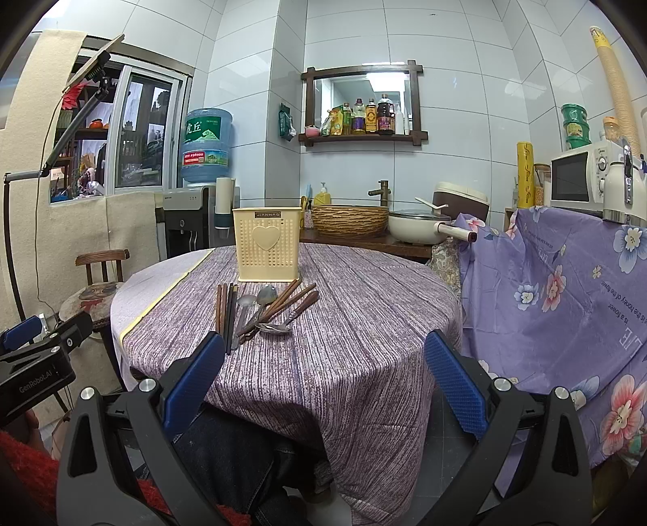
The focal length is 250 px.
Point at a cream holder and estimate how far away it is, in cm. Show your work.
Position in the image: (267, 245)
Edges: (236, 244), (298, 244)
Size in pixels = 298 - 236 = 62 px
Actual size: about 13.0 cm
Depth = focal length * actual size / size in pixels = 250 * 13.0 / 62 = 52.4 cm
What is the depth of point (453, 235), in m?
0.805
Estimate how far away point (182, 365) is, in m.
0.078
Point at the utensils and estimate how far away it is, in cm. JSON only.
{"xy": [265, 316], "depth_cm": 35.0}
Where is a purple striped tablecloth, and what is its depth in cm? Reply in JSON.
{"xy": [364, 324], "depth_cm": 34.7}
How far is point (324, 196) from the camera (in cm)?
142.9
